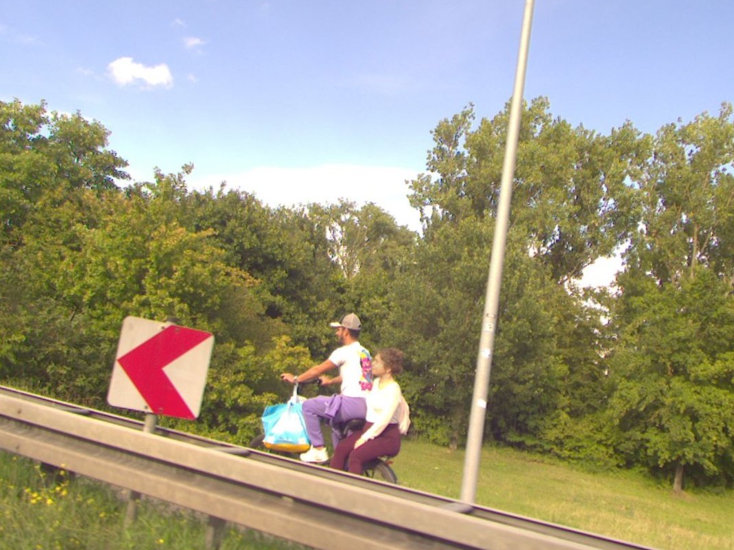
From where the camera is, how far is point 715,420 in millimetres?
32825

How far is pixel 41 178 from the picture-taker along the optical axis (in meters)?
23.7

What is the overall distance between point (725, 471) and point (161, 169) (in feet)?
115

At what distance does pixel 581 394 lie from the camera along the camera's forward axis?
4106 centimetres

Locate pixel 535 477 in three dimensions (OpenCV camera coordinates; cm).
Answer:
(861, 997, 3353)

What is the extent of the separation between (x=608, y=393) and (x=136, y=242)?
34815 millimetres

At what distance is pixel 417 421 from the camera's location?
5.68m

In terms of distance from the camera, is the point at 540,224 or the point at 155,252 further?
the point at 540,224

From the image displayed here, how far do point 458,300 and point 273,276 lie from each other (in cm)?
960

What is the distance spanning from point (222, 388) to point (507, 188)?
9.84 meters

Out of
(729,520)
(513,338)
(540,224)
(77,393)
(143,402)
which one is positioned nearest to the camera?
(143,402)

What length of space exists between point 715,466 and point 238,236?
86.0 feet

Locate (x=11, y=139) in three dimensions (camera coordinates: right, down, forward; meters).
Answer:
(-13.79, -4.99, 28.11)

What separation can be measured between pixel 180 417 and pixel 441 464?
30.3 meters

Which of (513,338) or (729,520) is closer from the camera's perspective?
(729,520)

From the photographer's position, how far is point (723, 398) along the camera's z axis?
1308 inches

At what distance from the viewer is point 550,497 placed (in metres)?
27.2

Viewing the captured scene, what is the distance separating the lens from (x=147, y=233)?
17.9 metres

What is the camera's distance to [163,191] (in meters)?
16.9

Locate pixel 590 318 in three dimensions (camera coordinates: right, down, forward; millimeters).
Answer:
(14132, 2646, 42062)

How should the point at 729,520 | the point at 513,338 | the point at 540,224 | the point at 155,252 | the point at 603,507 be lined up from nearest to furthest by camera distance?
the point at 155,252 → the point at 603,507 → the point at 729,520 → the point at 513,338 → the point at 540,224

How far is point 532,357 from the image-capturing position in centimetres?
3588

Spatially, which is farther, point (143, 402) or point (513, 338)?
point (513, 338)
